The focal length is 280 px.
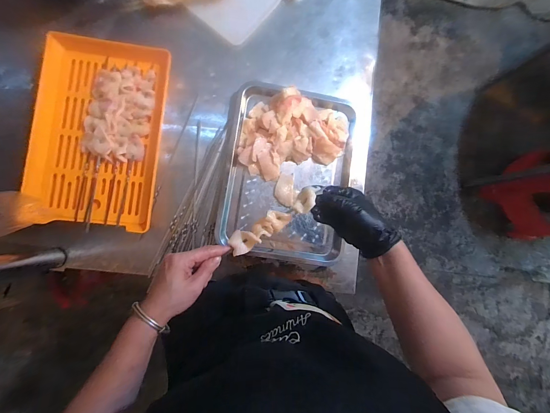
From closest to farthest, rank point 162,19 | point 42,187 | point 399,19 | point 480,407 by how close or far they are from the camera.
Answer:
point 480,407
point 42,187
point 162,19
point 399,19

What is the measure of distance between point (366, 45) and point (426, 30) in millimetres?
1278

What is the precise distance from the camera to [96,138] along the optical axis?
51.0 centimetres

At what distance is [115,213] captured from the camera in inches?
20.54

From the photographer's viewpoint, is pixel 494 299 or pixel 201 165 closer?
pixel 201 165

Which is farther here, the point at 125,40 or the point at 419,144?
the point at 419,144

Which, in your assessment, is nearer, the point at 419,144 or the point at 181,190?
the point at 181,190

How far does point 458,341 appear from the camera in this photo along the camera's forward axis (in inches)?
14.53

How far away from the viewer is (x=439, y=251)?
1482 mm

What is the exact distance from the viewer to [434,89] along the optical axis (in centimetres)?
156.6

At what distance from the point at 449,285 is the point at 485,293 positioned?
8.35 inches

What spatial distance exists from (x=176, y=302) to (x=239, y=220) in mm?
232

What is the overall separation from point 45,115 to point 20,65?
139 millimetres

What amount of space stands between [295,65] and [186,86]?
234 mm

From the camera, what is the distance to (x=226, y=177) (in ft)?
1.833

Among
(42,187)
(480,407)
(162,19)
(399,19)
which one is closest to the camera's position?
(480,407)

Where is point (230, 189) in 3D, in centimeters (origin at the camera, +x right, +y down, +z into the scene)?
(-8.8, -3.3, 55.8)

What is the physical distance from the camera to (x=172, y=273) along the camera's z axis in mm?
368

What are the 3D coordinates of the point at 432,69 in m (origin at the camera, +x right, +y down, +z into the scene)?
(0.872, -0.759, 1.565)

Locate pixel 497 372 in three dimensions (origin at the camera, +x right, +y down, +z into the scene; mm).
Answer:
(1167, 871, 1479)

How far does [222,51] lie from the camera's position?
0.589 meters

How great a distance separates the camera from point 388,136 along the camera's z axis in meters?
1.476

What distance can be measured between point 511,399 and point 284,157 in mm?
1888
